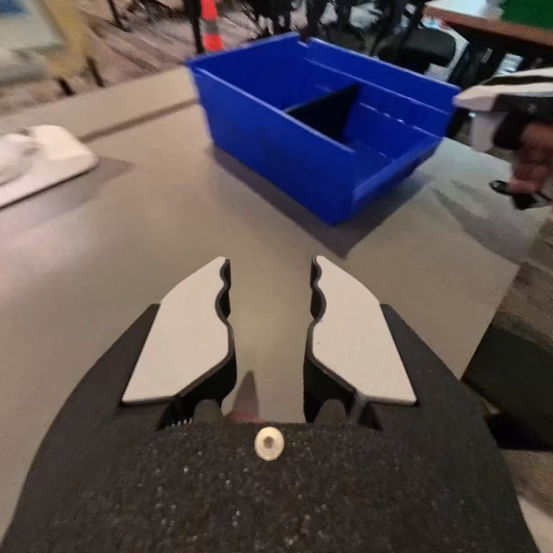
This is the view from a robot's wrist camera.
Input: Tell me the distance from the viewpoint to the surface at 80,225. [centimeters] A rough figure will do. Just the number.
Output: 29
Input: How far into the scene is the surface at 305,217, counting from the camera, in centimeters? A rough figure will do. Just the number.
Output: 31
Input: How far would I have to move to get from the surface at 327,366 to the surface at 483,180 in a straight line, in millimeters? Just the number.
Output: 455
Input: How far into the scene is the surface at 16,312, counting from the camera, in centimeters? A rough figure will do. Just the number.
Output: 22
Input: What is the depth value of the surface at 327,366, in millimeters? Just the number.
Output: 69
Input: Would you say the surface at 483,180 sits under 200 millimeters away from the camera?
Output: No
